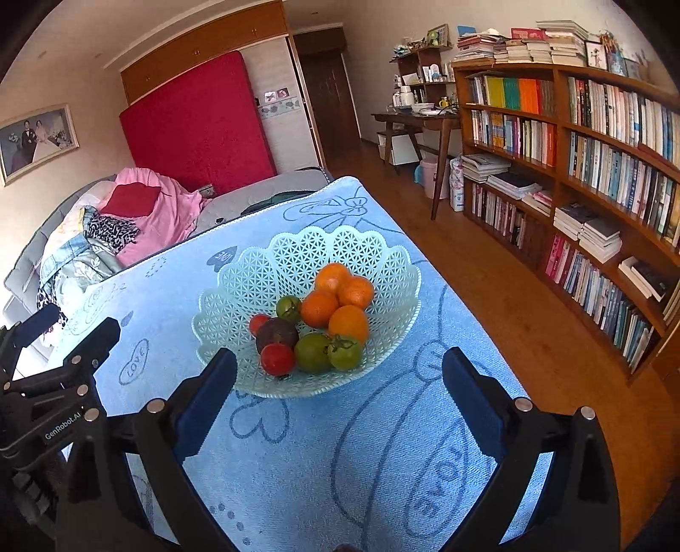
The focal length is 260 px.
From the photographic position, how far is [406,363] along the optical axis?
0.214 meters

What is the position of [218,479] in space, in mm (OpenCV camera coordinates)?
(-102, 172, 157)

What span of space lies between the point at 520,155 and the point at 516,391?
1.416 meters

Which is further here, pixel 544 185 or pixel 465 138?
pixel 465 138

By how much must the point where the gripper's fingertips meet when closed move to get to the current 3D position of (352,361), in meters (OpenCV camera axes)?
(0.011, 0.026, 0.061)

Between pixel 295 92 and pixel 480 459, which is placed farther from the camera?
pixel 295 92

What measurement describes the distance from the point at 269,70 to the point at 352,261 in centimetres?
345.2

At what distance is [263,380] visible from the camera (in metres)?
0.200

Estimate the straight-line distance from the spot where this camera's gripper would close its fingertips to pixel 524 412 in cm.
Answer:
9.2

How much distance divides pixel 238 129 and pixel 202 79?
33.53 inches

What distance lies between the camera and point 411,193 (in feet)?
7.320

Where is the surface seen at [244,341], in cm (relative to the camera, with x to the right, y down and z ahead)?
(-9.4, 6.4, 24.9)

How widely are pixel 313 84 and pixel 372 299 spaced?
5.576 meters

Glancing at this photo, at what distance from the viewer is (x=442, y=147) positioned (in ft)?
4.797

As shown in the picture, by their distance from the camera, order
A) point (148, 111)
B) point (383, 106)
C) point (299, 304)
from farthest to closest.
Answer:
point (383, 106), point (148, 111), point (299, 304)

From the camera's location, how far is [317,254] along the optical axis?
1.052 ft

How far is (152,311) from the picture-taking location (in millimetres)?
358

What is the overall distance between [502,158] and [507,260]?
696mm

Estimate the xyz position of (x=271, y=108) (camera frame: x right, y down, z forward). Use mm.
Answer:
(-836, -2180, 2751)

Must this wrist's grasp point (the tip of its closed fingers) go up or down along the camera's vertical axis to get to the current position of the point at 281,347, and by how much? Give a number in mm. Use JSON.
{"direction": "down", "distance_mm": 21}

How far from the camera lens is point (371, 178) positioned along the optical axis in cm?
275.0

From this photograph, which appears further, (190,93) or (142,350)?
(190,93)

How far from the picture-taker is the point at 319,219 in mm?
434

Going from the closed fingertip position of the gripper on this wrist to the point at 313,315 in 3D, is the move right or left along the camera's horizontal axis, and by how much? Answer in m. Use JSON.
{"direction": "left", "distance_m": 0.023}

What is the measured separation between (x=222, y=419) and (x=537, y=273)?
1536mm

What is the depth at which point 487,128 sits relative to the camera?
1.210 m

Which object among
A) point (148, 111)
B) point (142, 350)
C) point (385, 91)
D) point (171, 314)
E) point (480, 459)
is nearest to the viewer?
point (480, 459)
